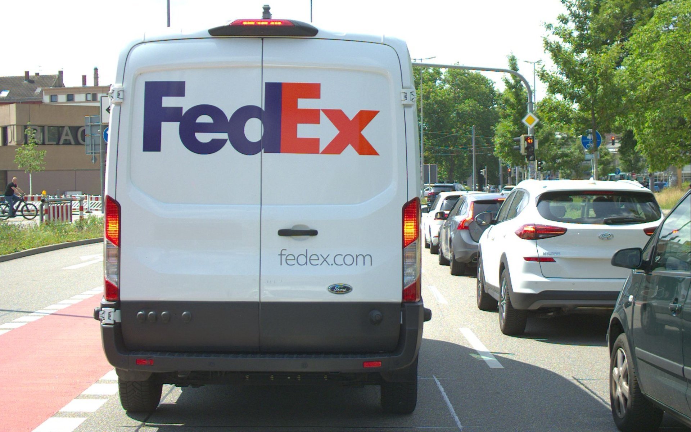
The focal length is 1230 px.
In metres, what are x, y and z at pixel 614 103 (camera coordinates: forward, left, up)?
(25.96, -5.72, 2.26)

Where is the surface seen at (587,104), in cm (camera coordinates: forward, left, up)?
(2748, -543, 237)

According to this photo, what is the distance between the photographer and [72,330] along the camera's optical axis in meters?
13.3

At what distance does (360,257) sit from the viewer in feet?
23.8

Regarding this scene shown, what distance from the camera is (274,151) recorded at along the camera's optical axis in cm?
731

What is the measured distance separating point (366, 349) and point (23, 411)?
2742 millimetres

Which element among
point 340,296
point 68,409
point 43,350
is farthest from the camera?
point 43,350

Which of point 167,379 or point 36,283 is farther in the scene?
point 36,283

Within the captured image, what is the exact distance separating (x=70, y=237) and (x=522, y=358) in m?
20.5

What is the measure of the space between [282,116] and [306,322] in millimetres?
1217

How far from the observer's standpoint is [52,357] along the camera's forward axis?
11.1 m

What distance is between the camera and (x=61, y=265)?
23.2m

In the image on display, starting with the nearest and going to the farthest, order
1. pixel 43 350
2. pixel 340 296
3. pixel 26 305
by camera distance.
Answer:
pixel 340 296 → pixel 43 350 → pixel 26 305

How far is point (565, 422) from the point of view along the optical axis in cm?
824

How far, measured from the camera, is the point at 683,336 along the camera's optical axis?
6.44 meters

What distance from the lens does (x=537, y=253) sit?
1240cm

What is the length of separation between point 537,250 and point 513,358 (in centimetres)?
152

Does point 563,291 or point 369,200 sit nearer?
point 369,200

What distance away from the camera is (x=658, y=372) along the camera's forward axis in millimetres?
7000

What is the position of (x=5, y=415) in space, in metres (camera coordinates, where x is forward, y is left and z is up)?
(8.34, 2.28, -1.37)

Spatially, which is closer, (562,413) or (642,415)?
(642,415)

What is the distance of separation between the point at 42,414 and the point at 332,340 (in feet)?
7.78

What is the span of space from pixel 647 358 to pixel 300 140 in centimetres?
238
